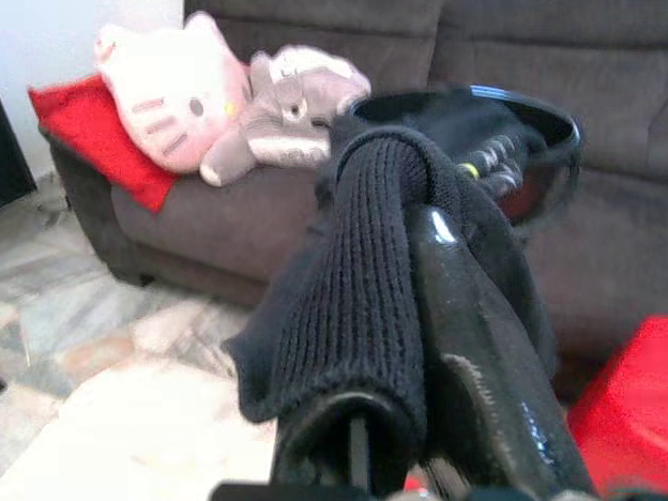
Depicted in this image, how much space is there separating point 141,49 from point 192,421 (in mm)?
812

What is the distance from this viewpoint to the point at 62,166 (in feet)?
3.69

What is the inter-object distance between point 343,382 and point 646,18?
4.237ft

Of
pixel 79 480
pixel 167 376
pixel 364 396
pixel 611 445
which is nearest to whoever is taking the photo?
pixel 364 396

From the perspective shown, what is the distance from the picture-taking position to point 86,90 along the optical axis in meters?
0.96

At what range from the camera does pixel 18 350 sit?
112.6 centimetres

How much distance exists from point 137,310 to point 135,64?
68.3cm

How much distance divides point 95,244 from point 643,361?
1311 millimetres

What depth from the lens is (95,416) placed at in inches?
38.21

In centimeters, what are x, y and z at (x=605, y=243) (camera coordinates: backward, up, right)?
(-82.6, 1.3, 51.8)

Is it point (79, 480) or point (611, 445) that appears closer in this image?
point (611, 445)

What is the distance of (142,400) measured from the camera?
1006mm

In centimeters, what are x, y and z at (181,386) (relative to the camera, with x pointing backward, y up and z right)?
(-103.9, -32.7, -36.5)

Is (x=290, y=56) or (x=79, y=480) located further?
(x=290, y=56)

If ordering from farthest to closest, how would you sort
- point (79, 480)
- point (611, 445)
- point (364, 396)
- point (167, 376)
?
point (167, 376) → point (79, 480) → point (611, 445) → point (364, 396)

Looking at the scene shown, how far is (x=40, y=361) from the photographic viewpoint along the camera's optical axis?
1096 mm

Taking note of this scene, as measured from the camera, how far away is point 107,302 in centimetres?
128.2

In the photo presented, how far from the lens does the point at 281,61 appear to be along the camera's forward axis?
3.566ft

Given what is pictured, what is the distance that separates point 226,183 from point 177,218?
0.15 metres

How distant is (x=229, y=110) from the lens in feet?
3.32

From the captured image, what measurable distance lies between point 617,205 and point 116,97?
1065 mm

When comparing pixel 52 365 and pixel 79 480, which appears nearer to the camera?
pixel 79 480

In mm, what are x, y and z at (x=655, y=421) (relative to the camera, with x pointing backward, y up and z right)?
(-496, -195, 367)
